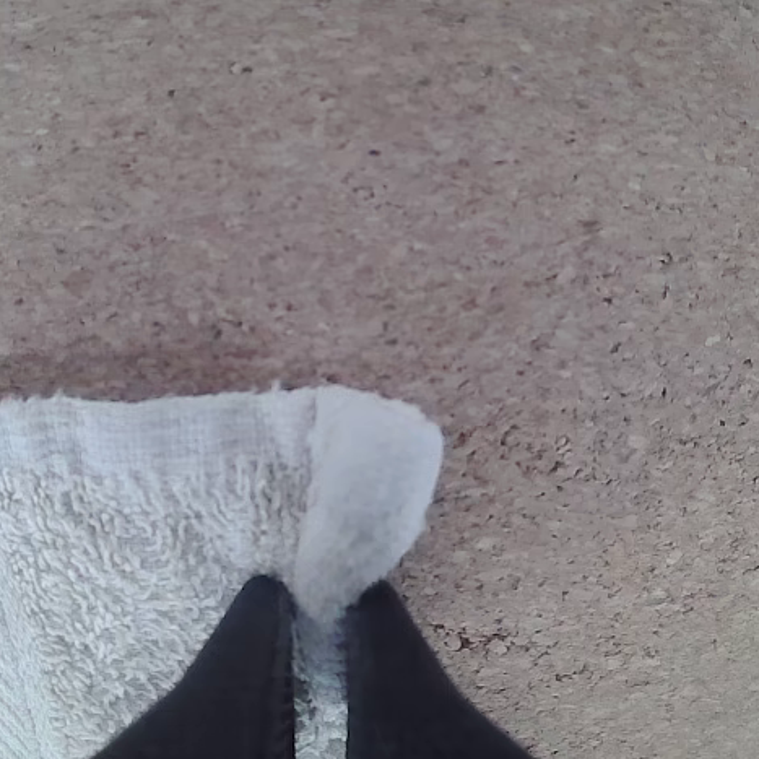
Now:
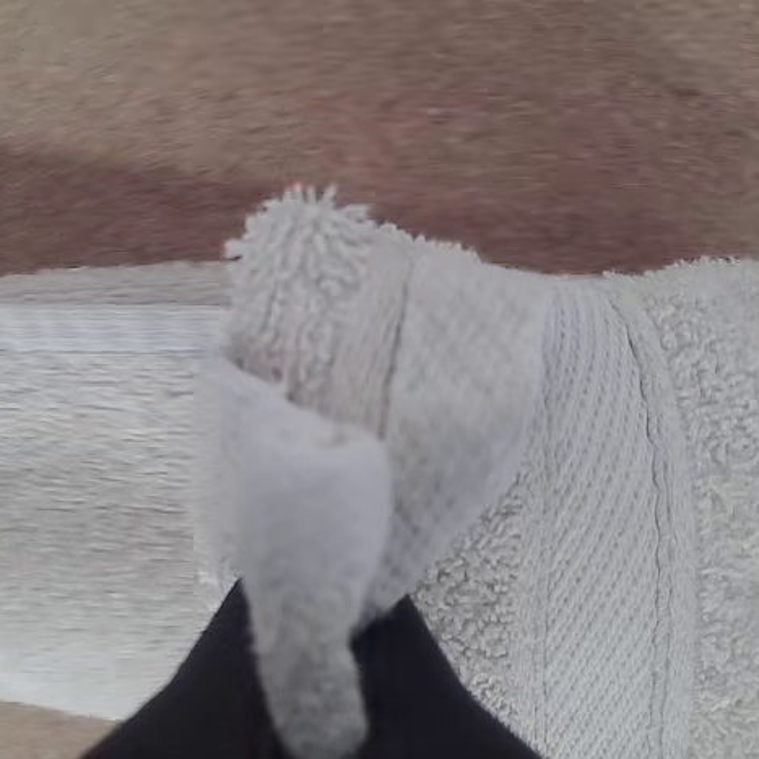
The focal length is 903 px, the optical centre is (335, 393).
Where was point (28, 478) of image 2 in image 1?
out of view
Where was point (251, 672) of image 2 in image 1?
on the gripper
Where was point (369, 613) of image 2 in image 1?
on the gripper
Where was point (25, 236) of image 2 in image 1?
out of view
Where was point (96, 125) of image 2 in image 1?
out of view
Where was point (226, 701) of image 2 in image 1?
on the gripper
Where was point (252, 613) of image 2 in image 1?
on the gripper
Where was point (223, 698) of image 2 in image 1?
on the gripper
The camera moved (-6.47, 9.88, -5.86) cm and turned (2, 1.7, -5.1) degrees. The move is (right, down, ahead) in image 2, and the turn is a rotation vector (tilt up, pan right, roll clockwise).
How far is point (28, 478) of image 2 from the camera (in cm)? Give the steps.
Same point in image 1: out of view, so can't triangulate
Depth ≈ 15.4 cm
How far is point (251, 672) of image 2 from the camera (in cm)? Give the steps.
Same point in image 1: it moves with the camera, so can't triangulate
Depth ≈ 6.8 cm
